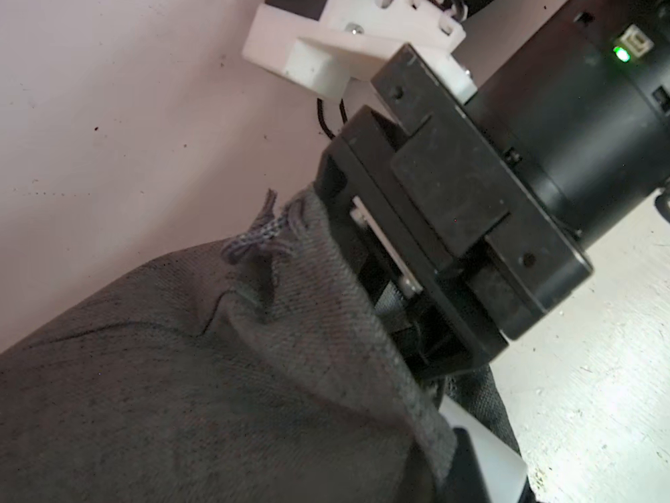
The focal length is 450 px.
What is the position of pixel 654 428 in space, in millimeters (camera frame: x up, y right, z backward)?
(-92, 174, -224)

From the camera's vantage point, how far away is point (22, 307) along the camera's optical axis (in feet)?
0.94

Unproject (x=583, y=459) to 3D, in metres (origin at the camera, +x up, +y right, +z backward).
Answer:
(-0.104, 0.133, -0.228)

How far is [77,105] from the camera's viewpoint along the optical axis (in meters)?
0.31

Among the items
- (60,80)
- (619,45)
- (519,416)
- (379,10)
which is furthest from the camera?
(60,80)

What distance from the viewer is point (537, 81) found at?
0.348 feet

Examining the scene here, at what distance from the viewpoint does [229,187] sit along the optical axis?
11.14 inches

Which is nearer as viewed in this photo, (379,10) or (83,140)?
(379,10)

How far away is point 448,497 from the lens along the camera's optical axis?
0.08m

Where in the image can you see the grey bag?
(154, 433)

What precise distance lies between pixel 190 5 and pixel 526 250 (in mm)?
294

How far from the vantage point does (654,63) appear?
93 mm

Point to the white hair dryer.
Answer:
(490,472)

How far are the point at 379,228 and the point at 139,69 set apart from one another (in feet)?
0.82

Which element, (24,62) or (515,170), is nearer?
(515,170)

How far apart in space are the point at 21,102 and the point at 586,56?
326 millimetres

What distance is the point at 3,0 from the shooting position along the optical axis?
12.91 inches

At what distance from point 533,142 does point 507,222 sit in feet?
0.07

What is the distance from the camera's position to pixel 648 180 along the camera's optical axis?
0.334 feet
